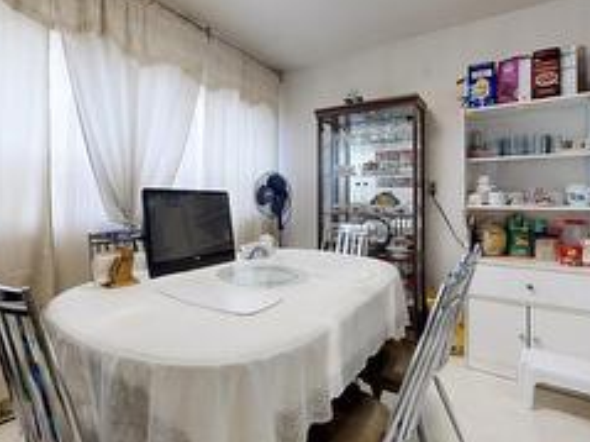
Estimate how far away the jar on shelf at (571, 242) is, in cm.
244.7
